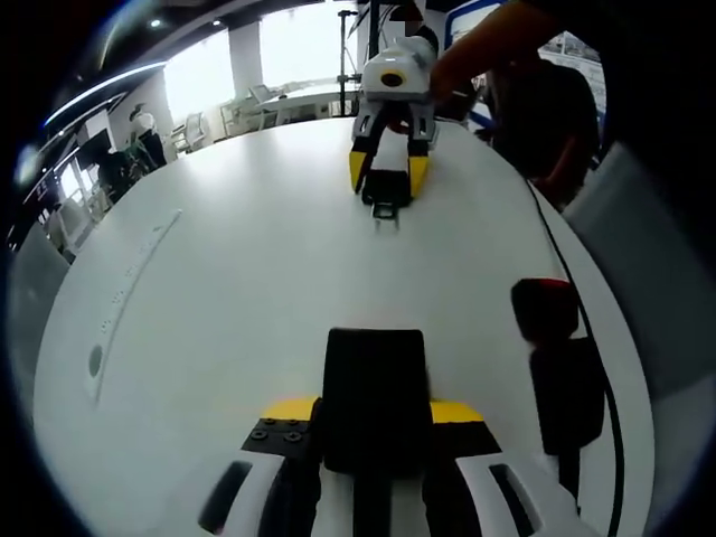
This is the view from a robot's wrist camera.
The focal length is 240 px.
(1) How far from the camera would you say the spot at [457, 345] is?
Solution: 15.7 centimetres
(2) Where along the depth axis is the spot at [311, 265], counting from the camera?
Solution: 20.2 centimetres
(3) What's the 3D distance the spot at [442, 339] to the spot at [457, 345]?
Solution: 1.2 centimetres
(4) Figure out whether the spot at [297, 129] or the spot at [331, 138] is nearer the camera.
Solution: the spot at [331, 138]
